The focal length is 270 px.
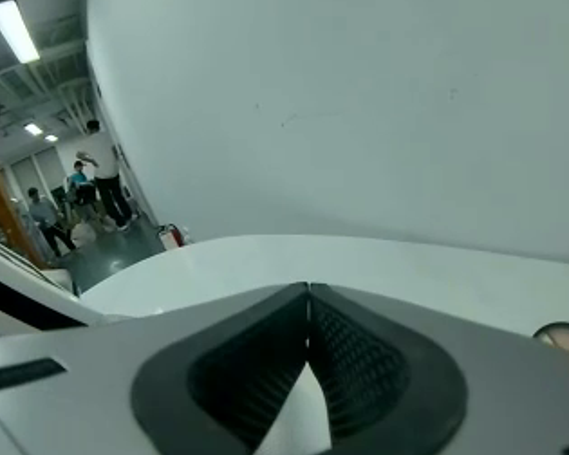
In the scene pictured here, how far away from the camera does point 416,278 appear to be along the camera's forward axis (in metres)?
0.280

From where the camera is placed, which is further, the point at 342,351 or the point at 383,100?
the point at 383,100

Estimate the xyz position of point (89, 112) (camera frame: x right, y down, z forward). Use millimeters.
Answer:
(-3158, -1623, 3645)

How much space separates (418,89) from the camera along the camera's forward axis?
8.49 inches

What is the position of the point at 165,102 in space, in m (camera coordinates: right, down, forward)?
(-0.413, -0.401, 0.822)

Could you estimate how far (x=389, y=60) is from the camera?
8.65 inches

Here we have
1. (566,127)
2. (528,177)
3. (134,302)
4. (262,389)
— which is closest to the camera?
(262,389)

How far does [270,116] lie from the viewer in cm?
41.9

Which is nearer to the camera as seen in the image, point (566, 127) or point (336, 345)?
point (336, 345)

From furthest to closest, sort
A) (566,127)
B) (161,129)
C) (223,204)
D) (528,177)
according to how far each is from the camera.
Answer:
1. (161,129)
2. (223,204)
3. (528,177)
4. (566,127)

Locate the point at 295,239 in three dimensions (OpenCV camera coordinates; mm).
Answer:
(17, 20, 454)

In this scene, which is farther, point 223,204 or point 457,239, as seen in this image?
point 223,204

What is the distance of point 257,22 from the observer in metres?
0.322

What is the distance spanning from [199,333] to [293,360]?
0.044 metres

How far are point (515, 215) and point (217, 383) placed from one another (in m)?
0.276

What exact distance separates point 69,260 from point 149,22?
4.682 m

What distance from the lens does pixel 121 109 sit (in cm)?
163.5

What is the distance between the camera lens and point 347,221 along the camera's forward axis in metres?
0.409

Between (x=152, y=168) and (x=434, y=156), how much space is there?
5.402 ft

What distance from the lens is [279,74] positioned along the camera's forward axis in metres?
0.349

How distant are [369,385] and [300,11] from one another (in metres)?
0.353

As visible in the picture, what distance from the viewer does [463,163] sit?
8.84 inches

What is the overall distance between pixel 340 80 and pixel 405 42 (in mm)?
94
